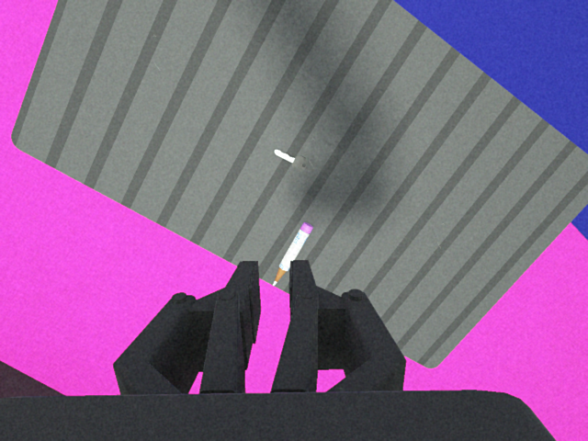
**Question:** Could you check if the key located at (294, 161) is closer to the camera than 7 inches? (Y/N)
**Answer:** N

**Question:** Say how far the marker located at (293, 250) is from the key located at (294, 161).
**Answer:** A string stretched from the marker located at (293, 250) to the key located at (294, 161) would measure 4.7 inches.

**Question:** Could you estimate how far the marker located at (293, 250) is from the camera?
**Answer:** The distance from the camera to the marker located at (293, 250) is 16.7 inches.

